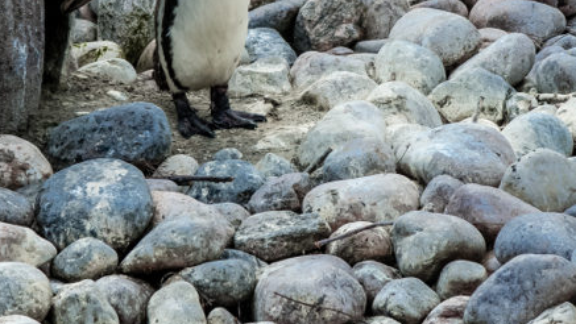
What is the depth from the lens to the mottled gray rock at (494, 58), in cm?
857.8
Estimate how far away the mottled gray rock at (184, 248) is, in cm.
604.3
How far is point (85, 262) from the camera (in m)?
6.07
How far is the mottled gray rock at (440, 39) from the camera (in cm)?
900.0
